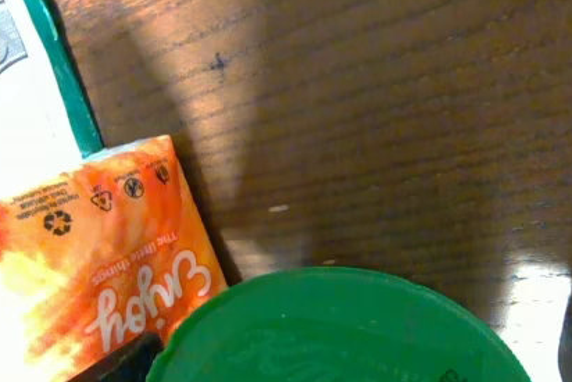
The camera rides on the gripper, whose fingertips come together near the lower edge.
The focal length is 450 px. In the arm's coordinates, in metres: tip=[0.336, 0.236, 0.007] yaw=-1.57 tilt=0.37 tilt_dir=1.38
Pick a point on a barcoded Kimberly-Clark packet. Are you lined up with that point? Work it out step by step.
Barcoded Kimberly-Clark packet: at (68, 266)
Spot straight below the gripper: (379, 315)
Gap right in the picture ≈ -0.048 m
Gap up in the picture ≈ 0.025 m
Picture right, in the arm's axes = (cos(yaw), sin(yaw)) = (cos(-1.57), sin(-1.57)) = (0.001, -1.000)
Picture up, in the arm's axes = (-sin(yaw), cos(yaw)) = (1.000, 0.001)
Move = gap right × picture right + gap up × picture up = -0.048 × (0.001, -1.000) + 0.025 × (1.000, 0.001) = (0.025, 0.048) m
New position = tip + move = (0.336, 0.236) + (0.025, 0.048) = (0.361, 0.284) m
Length of the move = √(0.025² + 0.048²) = 0.054 m
Lined up (within 0.02 m)? 0.054 ≥ 0.02, so no
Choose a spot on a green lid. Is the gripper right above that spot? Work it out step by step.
Green lid: at (331, 360)
Spot straight below the gripper: (379, 315)
Gap right in the picture ≈ 0.004 m
Gap up in the picture ≈ 0.017 m (measured parallel to the ground, though from here the point appears below the landing spot)
Picture right, in the arm's axes = (cos(yaw), sin(yaw)) = (cos(-1.57), sin(-1.57)) = (0.001, -1.000)
Picture up, in the arm's axes = (-sin(yaw), cos(yaw)) = (1.000, 0.001)
Move = gap right × picture right + gap up × picture up = 0.004 × (0.001, -1.000) + 0.017 × (1.000, 0.001) = (0.017, -0.004) m
New position = tip + move = (0.336, 0.236) + (0.017, -0.004) = (0.353, 0.232) m
Length of the move = √(0.017² + (-0.004)²) = 0.017 m
Lined up (within 0.02 m)? 0.017 < 0.02, so yes
